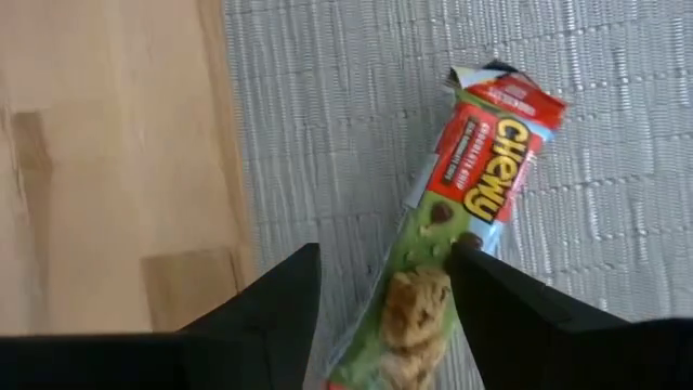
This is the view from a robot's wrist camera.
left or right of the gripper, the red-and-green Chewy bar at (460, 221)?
right
